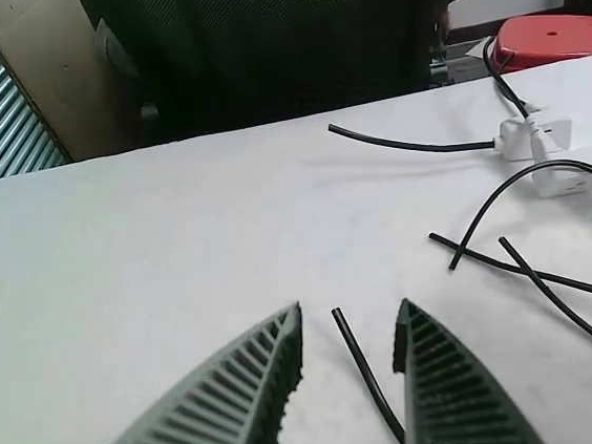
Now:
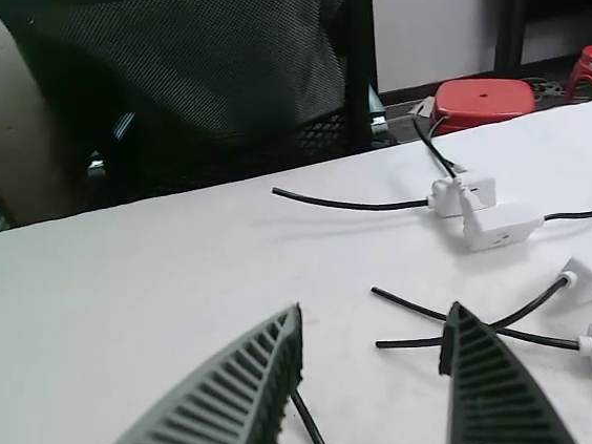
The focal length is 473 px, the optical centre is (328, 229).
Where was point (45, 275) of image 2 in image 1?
[103, 208]
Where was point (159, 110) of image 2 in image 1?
[210, 45]
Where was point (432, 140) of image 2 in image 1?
[502, 76]
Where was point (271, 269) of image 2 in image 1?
[324, 210]
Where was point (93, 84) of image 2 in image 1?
[145, 17]
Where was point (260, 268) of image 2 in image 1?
[313, 208]
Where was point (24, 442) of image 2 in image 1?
[86, 366]
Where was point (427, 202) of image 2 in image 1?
[494, 143]
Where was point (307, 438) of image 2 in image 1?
[359, 378]
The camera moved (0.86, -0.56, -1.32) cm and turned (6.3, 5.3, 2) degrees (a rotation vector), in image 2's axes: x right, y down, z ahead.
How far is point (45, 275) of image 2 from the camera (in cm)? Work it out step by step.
Same point in image 1: (103, 208)
Lens distortion: small
With the camera's turn undone = (103, 208) rotated by (-6.3, -5.3, -2) degrees = (46, 269)
Disparity in y = 269 - 275 = -6 px, too small to triangulate
Depth by eye ≈ 39.4 cm
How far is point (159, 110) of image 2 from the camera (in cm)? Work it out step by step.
Same point in image 1: (210, 45)
Lens distortion: small
With the camera's turn undone = (210, 45) rotated by (-6.3, -5.3, -2) degrees = (162, 103)
Disparity in y = 103 - 110 = -7 px, too small to triangulate
Depth by eye ≈ 67.0 cm
